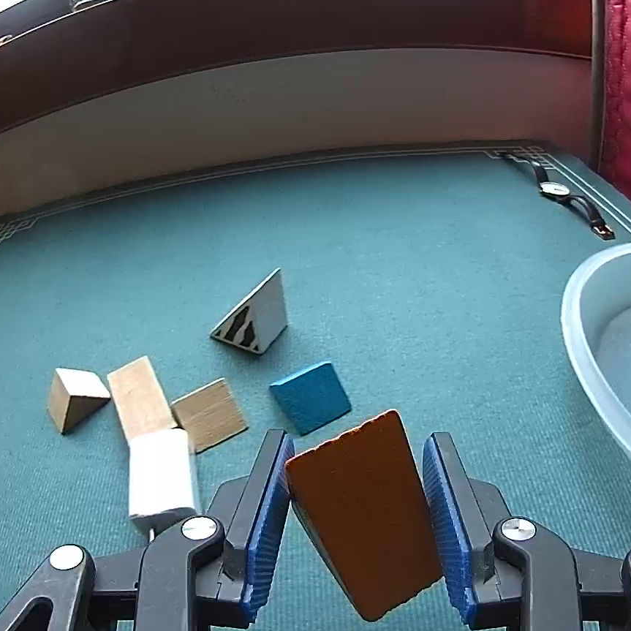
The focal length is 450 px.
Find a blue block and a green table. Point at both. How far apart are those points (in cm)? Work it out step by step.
Blue block: at (311, 398), depth ~ 21.8 cm
Green table: at (428, 240), depth ~ 34.3 cm
Offset across the image ~ 12.8 cm
Depth offset = 34.3 - 21.8 = 12.5 cm
Distance = sqrt(offset across the image**2 + depth offset**2) = sqrt(12.8**2 + 12.5**2) = 17.9 cm
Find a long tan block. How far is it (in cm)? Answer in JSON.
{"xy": [140, 398], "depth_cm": 21.6}
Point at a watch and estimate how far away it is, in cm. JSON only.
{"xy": [567, 197], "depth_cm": 38.4}
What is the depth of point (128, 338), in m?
0.27
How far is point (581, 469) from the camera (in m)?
0.19
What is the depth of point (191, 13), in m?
0.38
